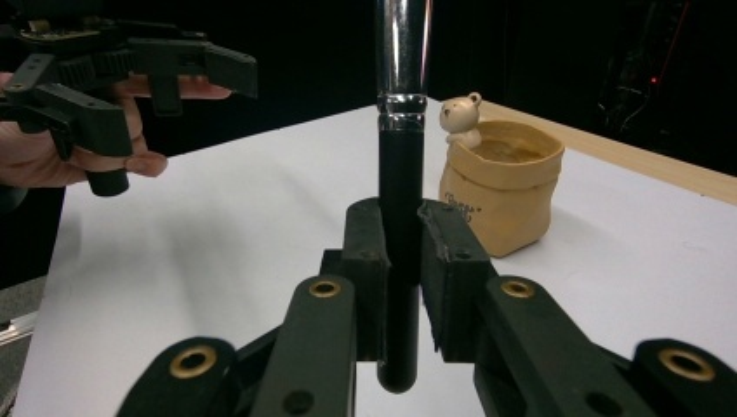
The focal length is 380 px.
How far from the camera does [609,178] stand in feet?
1.163

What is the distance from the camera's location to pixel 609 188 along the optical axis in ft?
1.112

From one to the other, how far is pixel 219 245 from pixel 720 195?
17.87 inches

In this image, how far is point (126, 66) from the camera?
0.224m

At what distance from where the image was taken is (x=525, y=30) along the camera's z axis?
1375 millimetres

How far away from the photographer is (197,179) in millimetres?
418

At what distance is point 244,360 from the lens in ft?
0.200

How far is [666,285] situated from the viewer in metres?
0.237

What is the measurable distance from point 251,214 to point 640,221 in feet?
1.068

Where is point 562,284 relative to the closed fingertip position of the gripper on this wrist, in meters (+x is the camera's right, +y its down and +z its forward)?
(0.118, 0.043, 0.134)

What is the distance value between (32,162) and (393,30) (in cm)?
28.9

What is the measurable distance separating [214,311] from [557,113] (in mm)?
1624

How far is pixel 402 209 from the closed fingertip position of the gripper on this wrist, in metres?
0.028

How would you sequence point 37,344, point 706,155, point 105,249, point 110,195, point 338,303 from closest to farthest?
point 338,303, point 37,344, point 110,195, point 105,249, point 706,155

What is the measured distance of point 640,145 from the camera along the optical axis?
1.721m

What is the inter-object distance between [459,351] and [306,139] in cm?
44.4

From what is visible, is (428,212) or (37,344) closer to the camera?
(428,212)

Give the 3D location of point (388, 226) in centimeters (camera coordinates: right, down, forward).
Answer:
(0.5, 0.4, 8.7)

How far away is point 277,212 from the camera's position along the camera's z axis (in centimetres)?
34.7

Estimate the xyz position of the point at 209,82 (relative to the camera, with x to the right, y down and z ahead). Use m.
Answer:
(-0.107, -0.085, 0.254)

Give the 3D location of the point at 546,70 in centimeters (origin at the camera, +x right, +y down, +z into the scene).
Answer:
(69.0, -53.1, 145.1)

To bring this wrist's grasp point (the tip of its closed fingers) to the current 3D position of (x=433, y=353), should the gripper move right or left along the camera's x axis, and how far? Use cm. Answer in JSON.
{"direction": "right", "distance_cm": 2.8}

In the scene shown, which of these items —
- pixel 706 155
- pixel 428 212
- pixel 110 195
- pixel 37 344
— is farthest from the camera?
pixel 706 155

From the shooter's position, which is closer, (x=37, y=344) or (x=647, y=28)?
(x=37, y=344)

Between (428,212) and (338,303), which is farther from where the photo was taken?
(428,212)

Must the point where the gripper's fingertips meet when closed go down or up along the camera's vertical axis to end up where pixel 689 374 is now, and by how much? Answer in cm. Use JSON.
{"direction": "down", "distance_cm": 1.7}

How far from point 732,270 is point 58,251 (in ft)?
1.674
